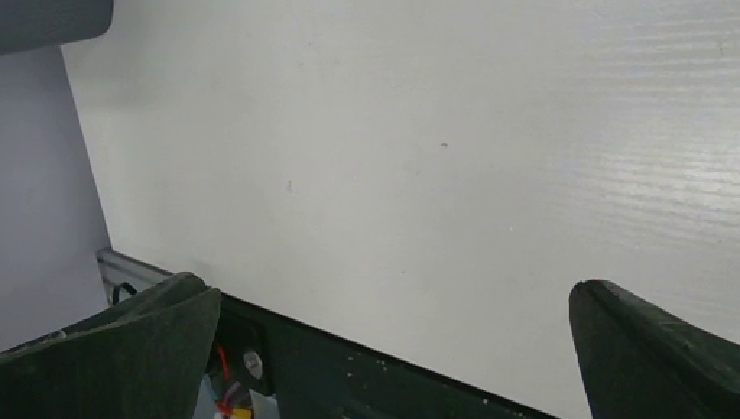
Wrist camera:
[INFO] nearer of the surface at column 505, row 361 and the surface at column 266, row 242: the surface at column 505, row 361
[INFO] the surface at column 320, row 364 depth from viewpoint: 48.9 cm
[INFO] depth to the surface at column 675, row 242: 24.9 cm
[INFO] spatial distance the surface at column 266, row 242 to the surface at column 505, row 361: 23.0 cm
[INFO] distance the surface at column 22, row 179 to the surface at column 640, row 217: 71.7 cm
[INFO] range to the surface at column 22, row 179: 74.9 cm
[INFO] the surface at column 253, row 67 depth value: 44.4 cm
